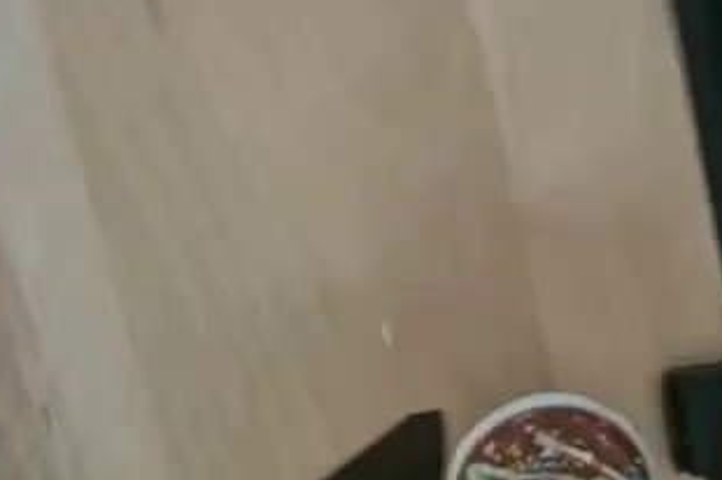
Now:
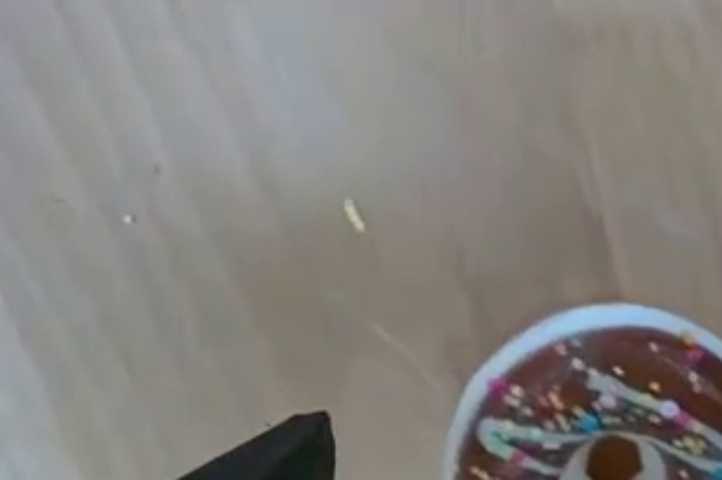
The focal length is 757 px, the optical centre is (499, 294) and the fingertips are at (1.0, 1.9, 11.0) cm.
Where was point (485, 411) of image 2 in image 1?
[471, 458]
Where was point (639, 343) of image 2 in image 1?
[568, 416]
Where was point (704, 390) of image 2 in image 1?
[610, 445]
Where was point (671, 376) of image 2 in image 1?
[589, 436]
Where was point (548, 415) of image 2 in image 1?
[511, 461]
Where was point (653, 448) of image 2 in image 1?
out of view
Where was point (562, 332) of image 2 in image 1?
[520, 408]
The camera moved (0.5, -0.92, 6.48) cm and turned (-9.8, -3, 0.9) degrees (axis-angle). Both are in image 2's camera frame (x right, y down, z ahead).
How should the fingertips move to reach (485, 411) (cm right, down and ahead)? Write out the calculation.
Match in image 1: (471, 458)
Lens distortion: small
Without the rotation = (471, 458) rotated by (9.8, 3, -0.9) degrees = (512, 326)
Disparity in y = 326 - 411 = -85 px
Pixels from centre = 326 - 294 = 32 px
Depth = (focal length * move down - pixels from centre * move ahead) / disparity = (757 * (-0.92) - 32 * 6.48) / (-85) = (-696.44 - 207.36) / (-85) = -903.8 / (-85) = 10.6 cm
Right of the camera = (x - centre x) * depth / focal length = (485 - 499) * 10.6 / 757 = -0.2 cm
Down from the camera = (y - centre y) * depth / focal length = (411 - 294) * 10.6 / 757 = 1.6 cm
From the fingertips = (right, down, depth) - fingertips = (-0.2, 1.6, 10.6) - (1.0, 1.9, 11.0) = (-1.2, -0.3, -0.4) cm
Would closing now pinch that exact spot? yes
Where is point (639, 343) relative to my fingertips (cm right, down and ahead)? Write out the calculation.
Match in image 1: (568, 416)
Lens distortion: small
Without the rotation = (568, 416) rotated by (9.8, 3, -0.9) degrees = (608, 284)
Disparity in y = 284 - 343 = -59 px
Pixels from centre = 284 - 294 = -10 px
Depth = (focal length * move down - pixels from centre * move ahead) / disparity = (757 * (-0.92) - (-10) * 6.48) / (-59) = (-696.44 - (-64.8)) / (-59) = -631.64 / (-59) = 10.7 cm
Right of the camera = (x - centre x) * depth / focal length = (639 - 499) * 10.7 / 757 = 2.0 cm
Down from the camera = (y - centre y) * depth / focal length = (343 - 294) * 10.7 / 757 = 0.7 cm
From the fingertips = (right, down, depth) - fingertips = (2.0, 0.7, 10.7) - (1.0, 1.9, 11.0) = (1.0, -1.2, -0.3) cm
Would closing now pinch that exact spot? maybe
